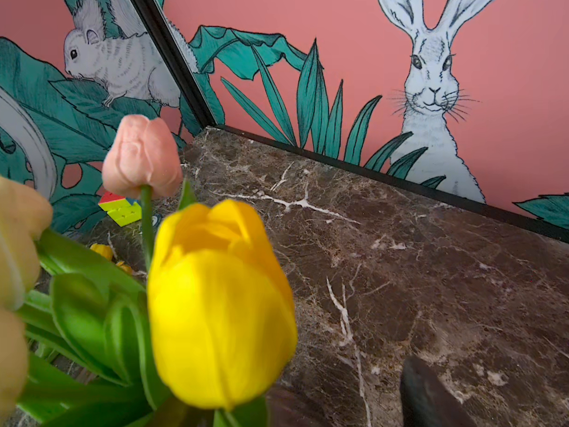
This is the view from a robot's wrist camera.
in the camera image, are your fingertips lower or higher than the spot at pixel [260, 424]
higher
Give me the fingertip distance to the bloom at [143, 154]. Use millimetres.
113
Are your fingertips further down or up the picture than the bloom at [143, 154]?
down
